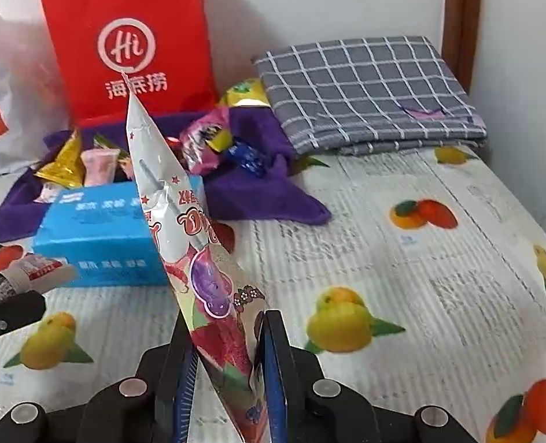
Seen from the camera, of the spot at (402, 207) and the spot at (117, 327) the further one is the spot at (402, 207).
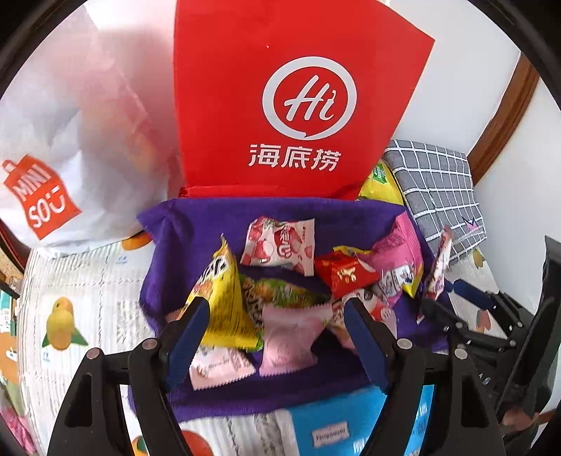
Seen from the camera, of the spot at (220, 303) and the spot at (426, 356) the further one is the spot at (220, 303).
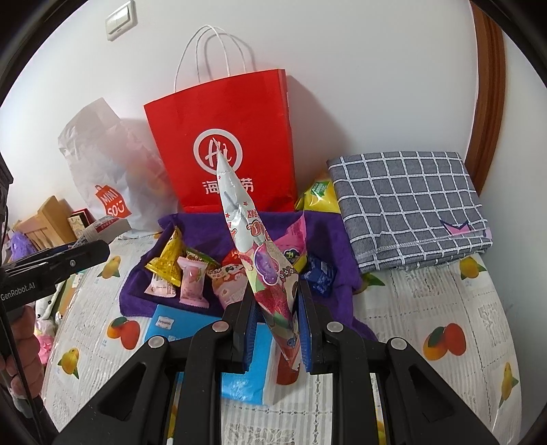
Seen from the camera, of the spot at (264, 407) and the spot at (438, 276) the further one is the spot at (438, 276).
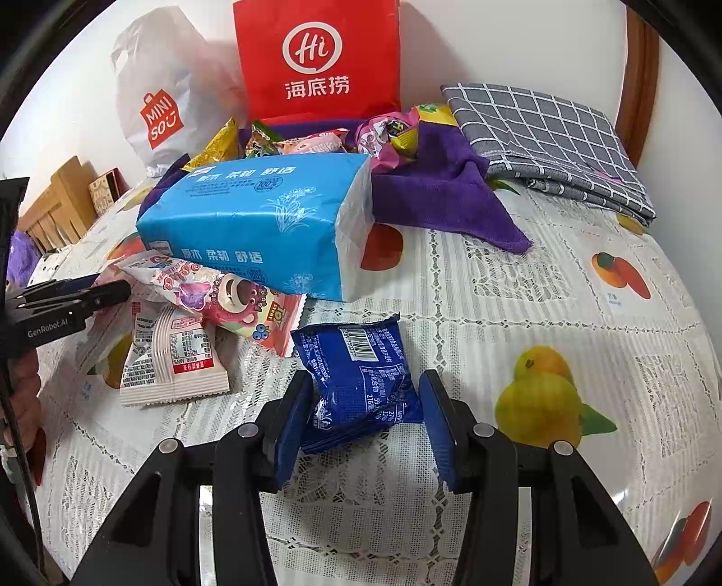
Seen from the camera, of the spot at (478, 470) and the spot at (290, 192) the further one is the spot at (290, 192).
